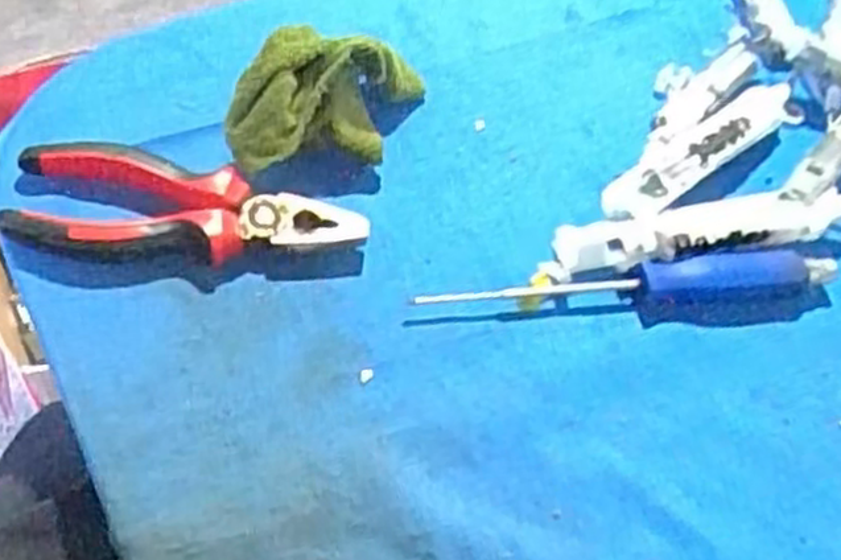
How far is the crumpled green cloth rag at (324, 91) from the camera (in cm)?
44.7
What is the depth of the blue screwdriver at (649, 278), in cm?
42.0
